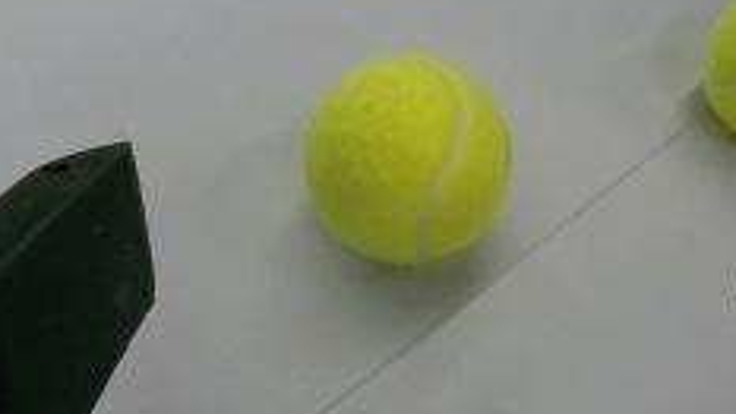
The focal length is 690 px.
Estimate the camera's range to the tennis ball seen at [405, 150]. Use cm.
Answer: 19.1
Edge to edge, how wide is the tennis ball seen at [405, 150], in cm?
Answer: 6.2
